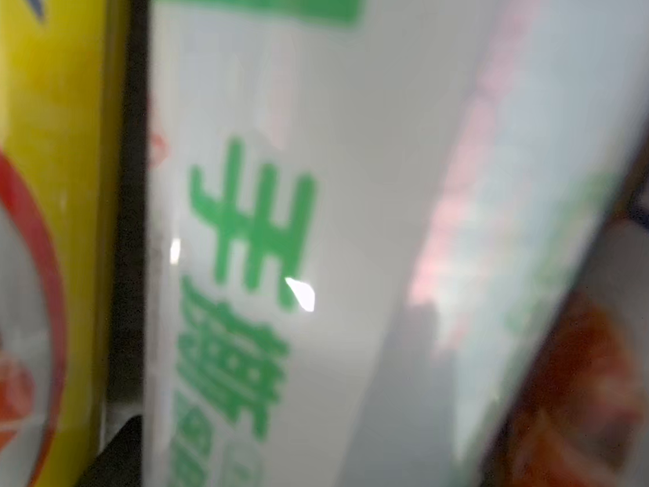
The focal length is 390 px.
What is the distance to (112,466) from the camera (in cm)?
7.5

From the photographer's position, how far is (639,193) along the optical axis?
7.4 centimetres

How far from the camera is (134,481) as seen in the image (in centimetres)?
7.6

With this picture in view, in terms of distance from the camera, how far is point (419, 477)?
6.3 centimetres
